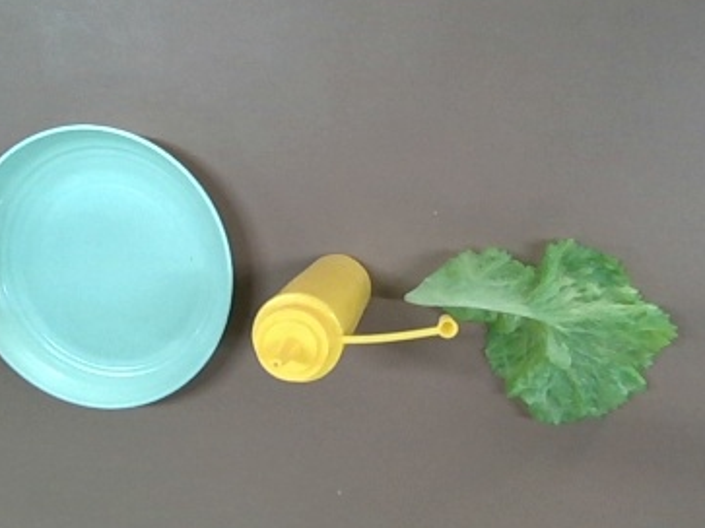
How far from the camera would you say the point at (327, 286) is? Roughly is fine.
Around 42cm
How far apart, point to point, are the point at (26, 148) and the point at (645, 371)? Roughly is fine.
Around 45cm
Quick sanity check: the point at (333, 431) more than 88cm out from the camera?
No
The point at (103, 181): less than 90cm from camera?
Yes
